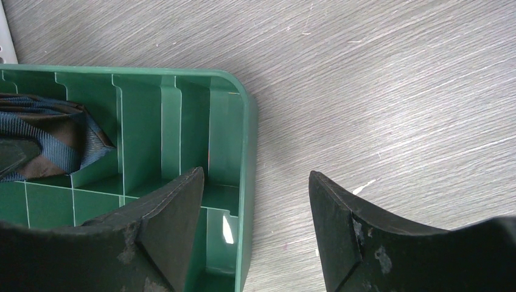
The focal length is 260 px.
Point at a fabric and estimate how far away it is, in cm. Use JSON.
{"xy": [50, 121], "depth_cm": 21.9}
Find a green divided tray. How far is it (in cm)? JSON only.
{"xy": [185, 130], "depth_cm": 24.9}
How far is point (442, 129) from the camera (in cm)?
25.2
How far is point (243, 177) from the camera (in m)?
0.206
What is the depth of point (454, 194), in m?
0.257
